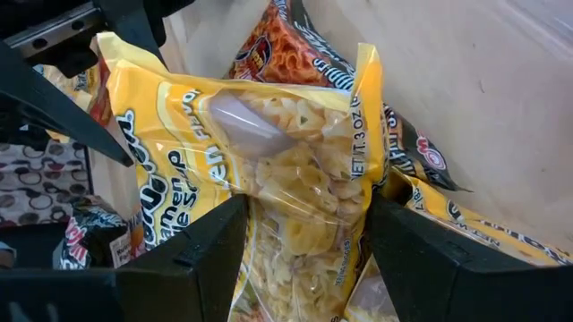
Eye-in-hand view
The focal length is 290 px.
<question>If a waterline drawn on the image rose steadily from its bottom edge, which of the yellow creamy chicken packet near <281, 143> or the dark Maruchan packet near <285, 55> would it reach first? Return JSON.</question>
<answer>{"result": "the yellow creamy chicken packet"}</answer>
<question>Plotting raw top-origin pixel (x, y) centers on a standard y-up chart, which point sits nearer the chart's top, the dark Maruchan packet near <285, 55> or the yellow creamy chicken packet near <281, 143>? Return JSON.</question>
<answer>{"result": "the yellow creamy chicken packet"}</answer>
